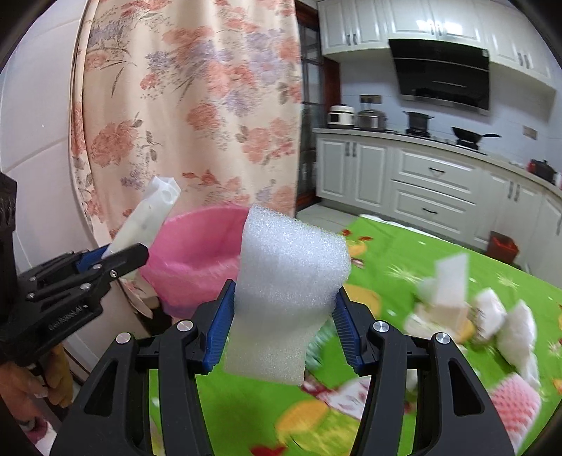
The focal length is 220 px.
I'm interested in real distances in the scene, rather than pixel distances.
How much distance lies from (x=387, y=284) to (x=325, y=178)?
183.5cm

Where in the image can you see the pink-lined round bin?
(197, 253)

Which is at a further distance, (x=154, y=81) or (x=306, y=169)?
(x=306, y=169)

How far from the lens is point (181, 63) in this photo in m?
0.358

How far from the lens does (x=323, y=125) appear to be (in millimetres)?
2205

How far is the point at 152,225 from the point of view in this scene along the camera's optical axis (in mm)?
154

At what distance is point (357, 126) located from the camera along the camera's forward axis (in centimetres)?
178.9

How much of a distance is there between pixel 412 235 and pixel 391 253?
10.5 cm

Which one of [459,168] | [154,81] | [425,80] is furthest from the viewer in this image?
[425,80]

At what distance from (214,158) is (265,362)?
0.479 m

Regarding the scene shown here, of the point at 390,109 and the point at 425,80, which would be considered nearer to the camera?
the point at 425,80

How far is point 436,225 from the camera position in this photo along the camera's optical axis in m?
1.391

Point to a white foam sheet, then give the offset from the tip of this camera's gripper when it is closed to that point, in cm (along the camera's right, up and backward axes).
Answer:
(285, 295), offset (0.0, 0.5, 2.5)

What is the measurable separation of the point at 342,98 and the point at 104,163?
8.028 ft

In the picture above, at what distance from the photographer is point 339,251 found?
4.46 inches

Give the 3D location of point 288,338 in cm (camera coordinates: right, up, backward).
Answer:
(0.3, -6.2, -11.5)

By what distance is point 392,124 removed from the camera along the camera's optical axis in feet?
5.844

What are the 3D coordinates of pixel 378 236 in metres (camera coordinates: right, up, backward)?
(0.213, -0.010, -0.447)

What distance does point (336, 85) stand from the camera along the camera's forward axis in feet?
6.488
